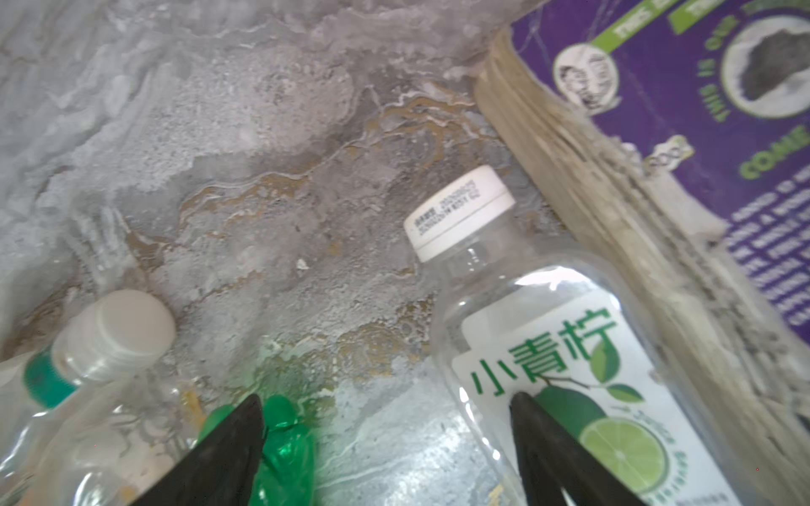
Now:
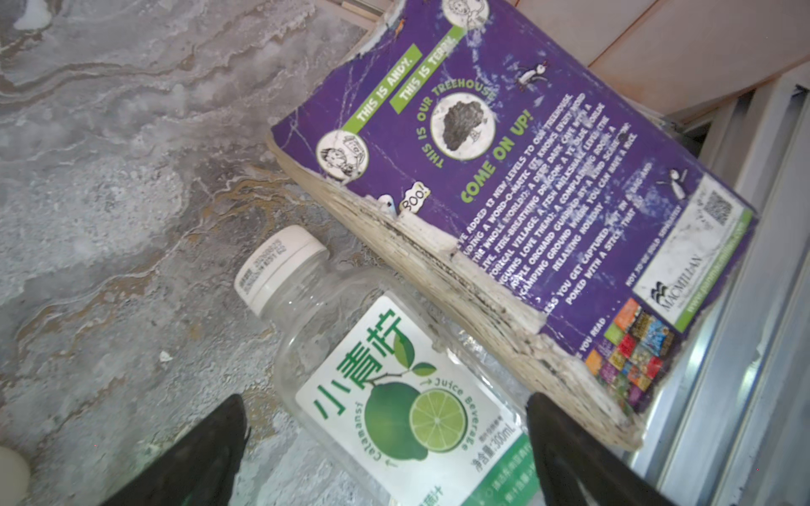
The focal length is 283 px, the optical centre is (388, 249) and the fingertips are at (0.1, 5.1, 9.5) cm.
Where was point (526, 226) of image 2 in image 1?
out of view
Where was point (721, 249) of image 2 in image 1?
out of view
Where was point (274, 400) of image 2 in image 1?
[398, 342]
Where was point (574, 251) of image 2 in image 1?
out of view
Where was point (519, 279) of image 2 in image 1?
[795, 303]
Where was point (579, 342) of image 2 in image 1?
out of view
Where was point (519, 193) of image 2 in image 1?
out of view
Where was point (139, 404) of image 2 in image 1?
[270, 301]
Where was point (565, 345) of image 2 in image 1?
out of view
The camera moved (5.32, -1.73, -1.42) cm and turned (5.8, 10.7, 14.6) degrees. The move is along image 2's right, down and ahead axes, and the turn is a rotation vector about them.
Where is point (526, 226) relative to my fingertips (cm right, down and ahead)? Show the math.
Match in image 1: out of view, so can't triangulate
Depth by eye ~ 12.6 cm
Right of the camera = (x - centre x) * depth / focal length = (526 - 388) * 12.6 / 283 = 6.1 cm
Down from the camera = (y - centre y) * depth / focal length = (226 - 249) * 12.6 / 283 = -1.0 cm
Offset = (right, down, depth) - fingertips = (6.1, -1.0, 12.6) - (0.1, 5.1, 9.5) = (6.0, -6.1, 3.1) cm
If I closed now, would that point be between the fingertips? no
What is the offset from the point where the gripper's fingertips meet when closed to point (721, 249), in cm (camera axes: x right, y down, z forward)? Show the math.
Match in image 1: out of view, so can't triangulate
Depth by eye ~ 13.1 cm
Right of the camera = (x - centre x) * depth / focal length = (721 - 388) * 13.1 / 283 = 15.4 cm
Down from the camera = (y - centre y) * depth / focal length = (249 - 249) * 13.1 / 283 = 0.0 cm
Offset = (right, down, depth) - fingertips = (15.4, 0.0, 13.1) - (0.1, 5.1, 9.5) = (15.3, -5.1, 3.6) cm
If I closed now, would that point be between the fingertips? no
